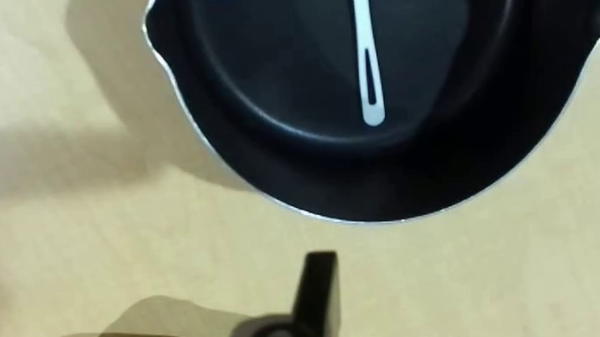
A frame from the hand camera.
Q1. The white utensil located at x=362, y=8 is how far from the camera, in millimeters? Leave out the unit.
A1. 373

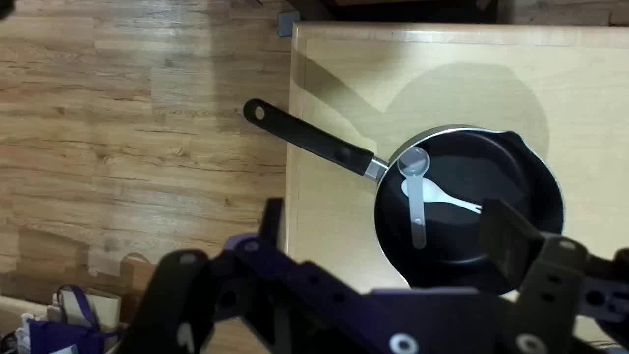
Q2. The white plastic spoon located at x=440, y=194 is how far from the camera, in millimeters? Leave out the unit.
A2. 488

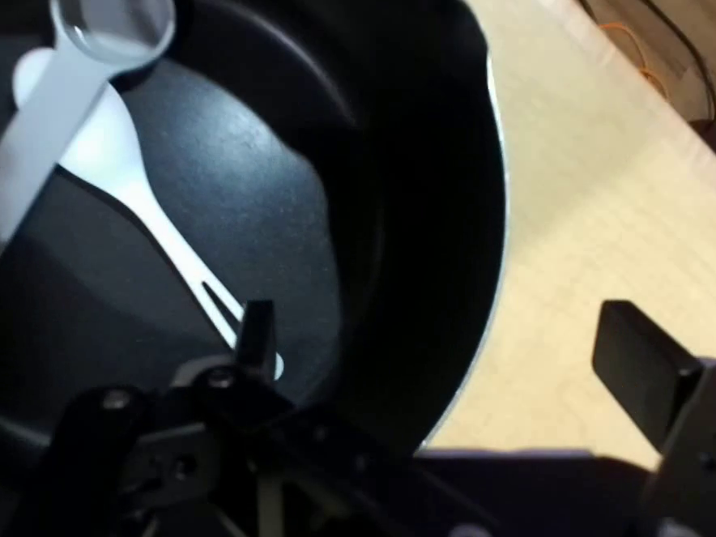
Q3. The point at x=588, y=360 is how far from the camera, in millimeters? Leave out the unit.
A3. 299

